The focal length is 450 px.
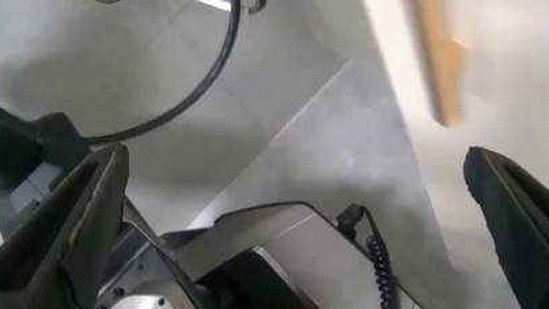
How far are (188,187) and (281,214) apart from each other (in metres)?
0.398

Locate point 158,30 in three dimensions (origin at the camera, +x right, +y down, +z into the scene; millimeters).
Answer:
(-197, -210, 758)

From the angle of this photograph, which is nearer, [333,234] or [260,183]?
[333,234]

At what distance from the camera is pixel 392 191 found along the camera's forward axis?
0.830 metres

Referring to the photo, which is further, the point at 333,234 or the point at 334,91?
the point at 334,91

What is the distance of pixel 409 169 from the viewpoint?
834mm

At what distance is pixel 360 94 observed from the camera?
37.21 inches

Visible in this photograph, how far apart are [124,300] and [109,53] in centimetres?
46.5

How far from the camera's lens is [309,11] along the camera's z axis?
87.7 cm

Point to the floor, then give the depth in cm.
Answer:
[296, 102], 99.6 cm

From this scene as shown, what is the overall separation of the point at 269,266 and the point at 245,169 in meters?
0.426

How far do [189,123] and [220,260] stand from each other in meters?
0.327

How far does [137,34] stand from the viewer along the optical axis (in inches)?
29.36

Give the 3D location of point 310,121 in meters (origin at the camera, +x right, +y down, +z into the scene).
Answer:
(0.079, -0.071, 0.984)

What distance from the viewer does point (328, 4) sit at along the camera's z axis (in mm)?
890

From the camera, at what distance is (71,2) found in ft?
2.205

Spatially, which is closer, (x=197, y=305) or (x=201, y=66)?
(x=197, y=305)

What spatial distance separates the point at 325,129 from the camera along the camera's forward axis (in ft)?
3.134
